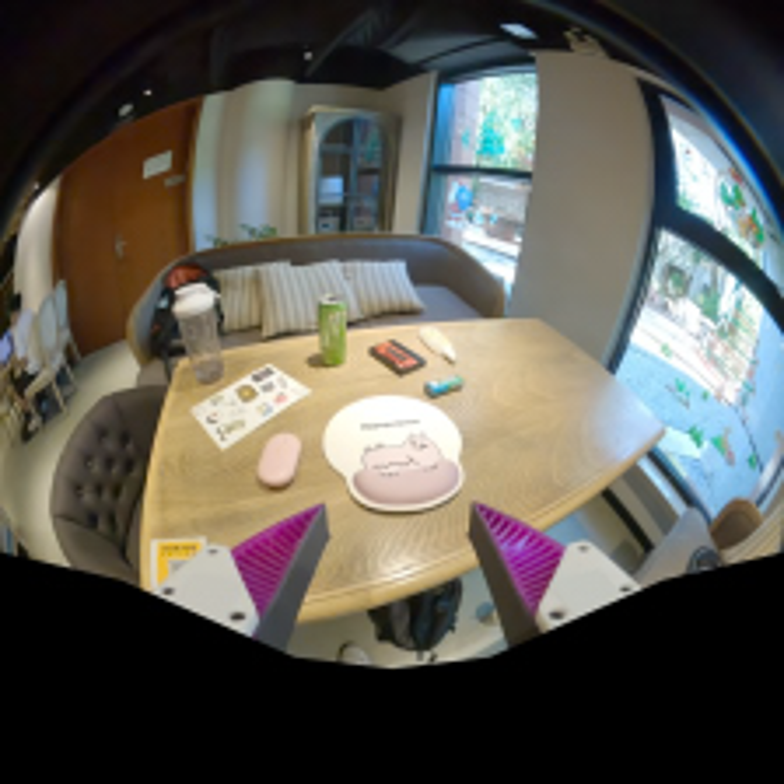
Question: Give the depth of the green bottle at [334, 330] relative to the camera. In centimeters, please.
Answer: 62.3 centimeters

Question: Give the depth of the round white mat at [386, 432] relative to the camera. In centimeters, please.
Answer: 52.0 centimeters

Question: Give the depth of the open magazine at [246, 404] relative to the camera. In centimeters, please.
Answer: 55.2 centimeters

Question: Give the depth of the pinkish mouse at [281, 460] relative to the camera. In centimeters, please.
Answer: 43.1 centimeters

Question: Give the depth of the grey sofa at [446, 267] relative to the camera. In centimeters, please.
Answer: 173.6 centimeters

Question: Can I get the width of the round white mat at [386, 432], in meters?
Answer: 0.214 meters

